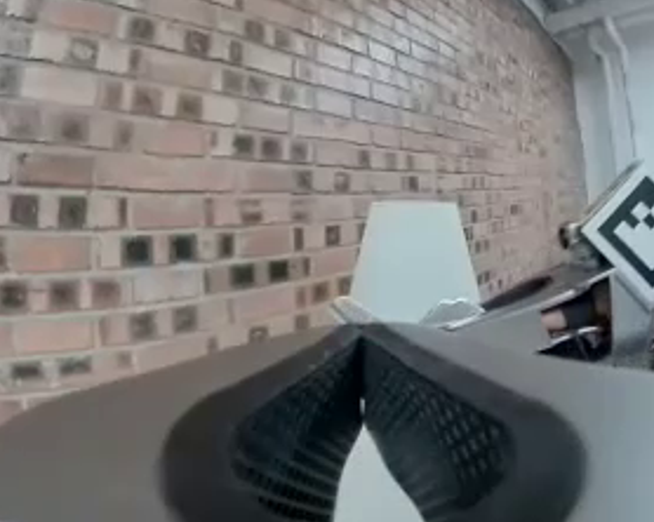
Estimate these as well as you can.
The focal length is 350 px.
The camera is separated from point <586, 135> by two hundred forty-eight centimetres.
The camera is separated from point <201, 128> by fifty-five centimetres.
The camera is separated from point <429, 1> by ninety-four centimetres.
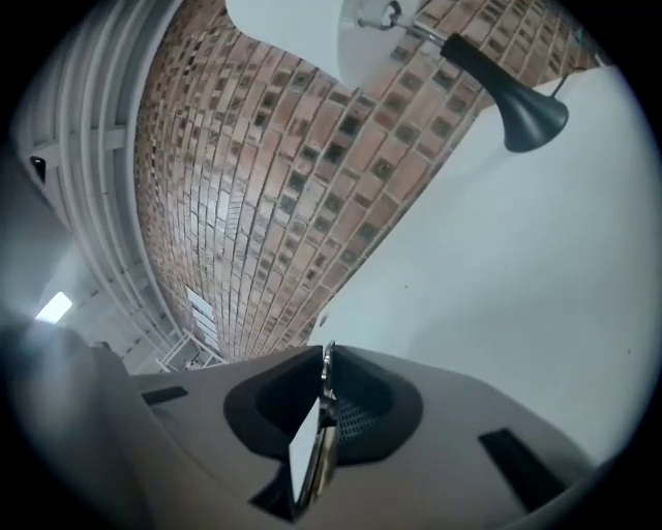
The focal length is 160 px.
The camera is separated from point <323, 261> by forty-nine centimetres.
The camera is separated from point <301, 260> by fifty-one centimetres.
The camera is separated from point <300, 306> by sixty-three centimetres.
